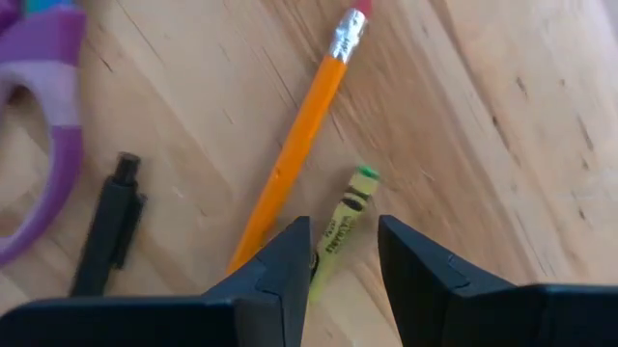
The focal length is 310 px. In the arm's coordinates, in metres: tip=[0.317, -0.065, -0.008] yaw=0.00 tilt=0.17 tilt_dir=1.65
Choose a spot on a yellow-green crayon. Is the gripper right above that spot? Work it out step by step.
Yellow-green crayon: pixel (345, 224)
Spot straight below the gripper: (343, 226)
Gap right in the picture ≈ 0.001 m
Gap up in the picture ≈ 0.001 m
Picture right, in the arm's axes = (cos(yaw), sin(yaw)) = (cos(0.00), sin(0.00)) = (1.000, 0.000)
Picture up, in the arm's axes = (-sin(yaw), cos(yaw)) = (0.000, 1.000)
Move = gap right · picture right + gap up · picture up = 0.001 · (1.000, 0.000) + 0.001 · (0.000, 1.000) = (0.001, 0.001) m
Goal = tip + move = (0.317, -0.065) + (0.001, 0.001) = (0.318, -0.064) m
Distance to move = √(0.001² + 0.001²) = 0.001 m
Lined up (within 0.02 m)? 0.001 < 0.02, so yes
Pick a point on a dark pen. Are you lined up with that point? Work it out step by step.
Dark pen: pixel (109, 224)
Spot straight below the gripper: (343, 226)
Gap right in the picture ≈ -0.080 m
Gap up in the picture ≈ 0.003 m
Picture right, in the arm's axes = (cos(yaw), sin(yaw)) = (cos(0.00), sin(0.00)) = (1.000, 0.000)
Picture up, in the arm's axes = (-sin(yaw), cos(yaw)) = (0.000, 1.000)
Move = gap right · picture right + gap up · picture up = -0.080 · (1.000, 0.000) + 0.003 · (0.000, 1.000) = (-0.080, 0.003) m
Goal = tip + move = (0.317, -0.065) + (-0.080, 0.003) = (0.237, -0.062) m
Distance to move = √((-0.080)² + 0.003²) = 0.080 m
Lined up (within 0.02 m)? 0.080 ≥ 0.02, so no
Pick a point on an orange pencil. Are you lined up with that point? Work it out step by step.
Orange pencil: pixel (300, 145)
Spot straight below the gripper: (343, 226)
Gap right in the picture ≈ -0.015 m
Gap up in the picture ≈ 0.029 m
Picture right, in the arm's axes = (cos(yaw), sin(yaw)) = (cos(0.00), sin(0.00)) = (1.000, 0.000)
Picture up, in the arm's axes = (-sin(yaw), cos(yaw)) = (0.000, 1.000)
Move = gap right · picture right + gap up · picture up = -0.015 · (1.000, 0.000) + 0.029 · (0.000, 1.000) = (-0.015, 0.029) m
Goal = tip + move = (0.317, -0.065) + (-0.015, 0.029) = (0.302, -0.036) m
Distance to move = √((-0.015)² + 0.029²) = 0.033 m
Lined up (within 0.02 m)? 0.033 ≥ 0.02, so no
